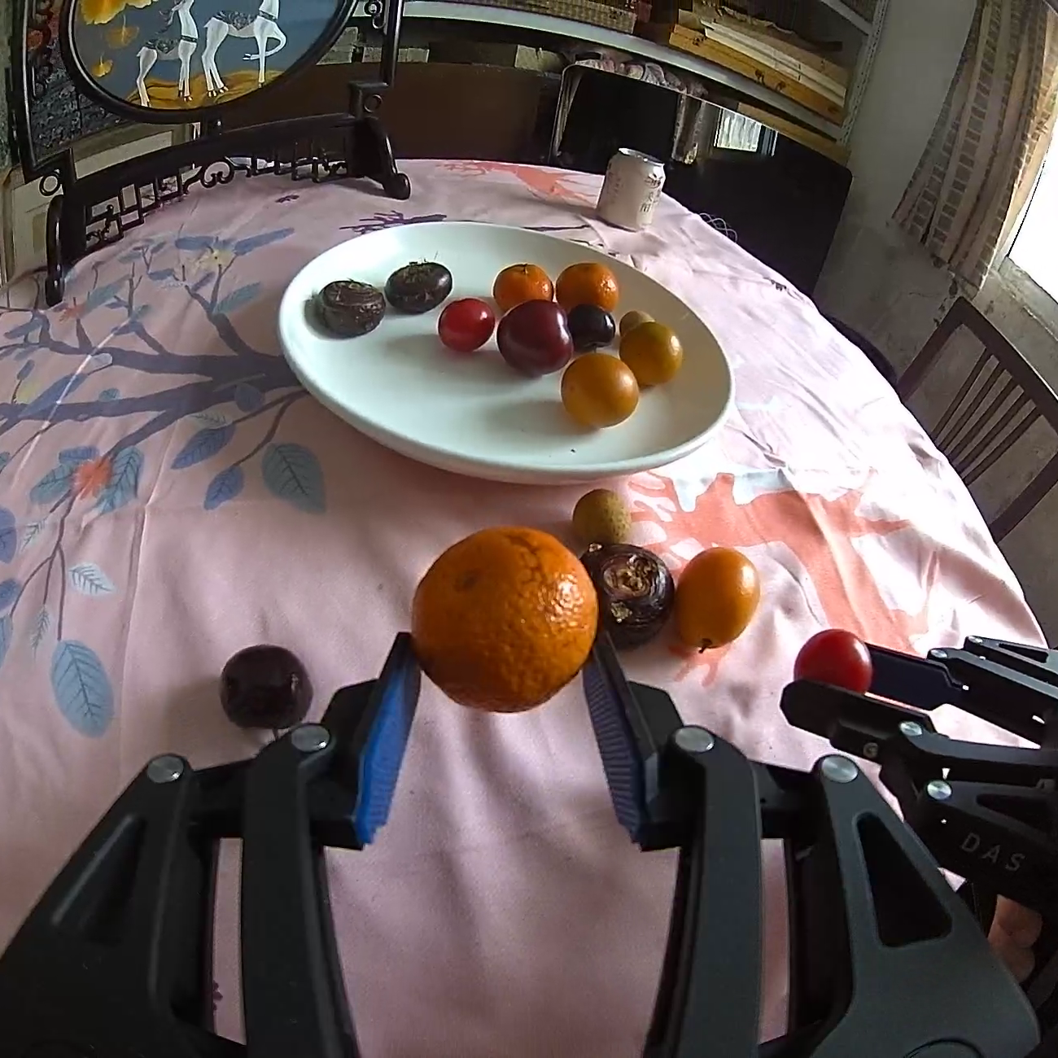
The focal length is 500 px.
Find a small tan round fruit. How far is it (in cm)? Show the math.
Pixel: (601, 519)
Opposite edges: (572, 518), (628, 514)
Size in the image = sqrt((628 - 572)**2 + (518 - 514)**2) = 56 px
Actual size ~ 2.3 cm
Distance from the camera = focal length * actual size / size in the image = 500 * 2.3 / 56 = 20.5 cm
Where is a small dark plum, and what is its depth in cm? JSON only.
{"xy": [266, 688], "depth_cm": 13.2}
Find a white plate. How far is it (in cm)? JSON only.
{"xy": [448, 409], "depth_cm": 23.7}
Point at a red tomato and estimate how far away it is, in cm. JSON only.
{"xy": [836, 659], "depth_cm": 13.3}
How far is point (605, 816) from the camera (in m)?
0.141
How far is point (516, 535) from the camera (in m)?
0.116
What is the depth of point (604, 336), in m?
0.276
